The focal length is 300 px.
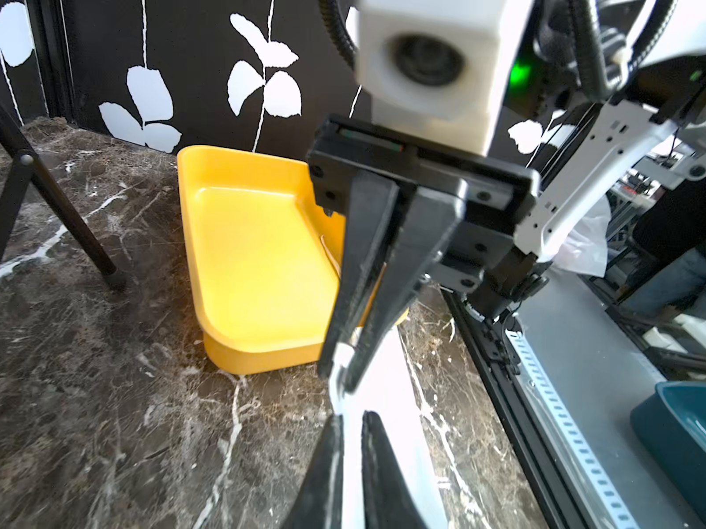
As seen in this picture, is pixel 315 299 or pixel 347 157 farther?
pixel 315 299

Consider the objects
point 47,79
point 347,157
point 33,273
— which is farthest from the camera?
point 47,79

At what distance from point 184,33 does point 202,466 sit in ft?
2.00

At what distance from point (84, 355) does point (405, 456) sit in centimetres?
30.2

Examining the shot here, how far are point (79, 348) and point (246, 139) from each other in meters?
0.47

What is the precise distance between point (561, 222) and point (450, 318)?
215 millimetres

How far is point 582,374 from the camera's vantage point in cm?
53.8

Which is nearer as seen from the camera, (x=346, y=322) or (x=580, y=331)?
(x=346, y=322)

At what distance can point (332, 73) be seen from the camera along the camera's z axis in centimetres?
56.2

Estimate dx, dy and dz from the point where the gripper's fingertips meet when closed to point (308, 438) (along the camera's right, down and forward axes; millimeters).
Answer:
(-43, 111, 197)

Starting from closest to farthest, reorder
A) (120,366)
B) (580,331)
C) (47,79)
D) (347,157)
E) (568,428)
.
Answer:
(347,157) → (120,366) → (568,428) → (47,79) → (580,331)

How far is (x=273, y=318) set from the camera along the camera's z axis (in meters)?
0.37

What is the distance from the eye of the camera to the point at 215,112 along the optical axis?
0.58m

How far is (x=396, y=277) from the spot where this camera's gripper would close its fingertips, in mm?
48

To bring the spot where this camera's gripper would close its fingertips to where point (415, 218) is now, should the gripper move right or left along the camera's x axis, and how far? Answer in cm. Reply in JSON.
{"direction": "right", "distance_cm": 2.5}

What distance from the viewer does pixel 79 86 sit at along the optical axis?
52.5 centimetres

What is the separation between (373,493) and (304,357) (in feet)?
0.84

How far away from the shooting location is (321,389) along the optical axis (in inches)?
13.21

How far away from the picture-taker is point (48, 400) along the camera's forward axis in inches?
9.35

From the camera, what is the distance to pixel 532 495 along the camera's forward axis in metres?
0.34

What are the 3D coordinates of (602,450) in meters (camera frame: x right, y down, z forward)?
(0.351, 0.245, 0.429)

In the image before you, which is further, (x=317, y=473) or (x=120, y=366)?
(x=120, y=366)

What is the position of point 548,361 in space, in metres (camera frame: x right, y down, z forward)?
(0.344, 0.159, 0.531)

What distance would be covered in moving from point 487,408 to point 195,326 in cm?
38.4

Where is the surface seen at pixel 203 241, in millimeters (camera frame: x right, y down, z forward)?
(-212, -31, 416)

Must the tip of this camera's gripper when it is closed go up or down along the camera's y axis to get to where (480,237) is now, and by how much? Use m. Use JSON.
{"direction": "up", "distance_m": 0.059}

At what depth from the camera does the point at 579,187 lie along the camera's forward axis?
0.36 m
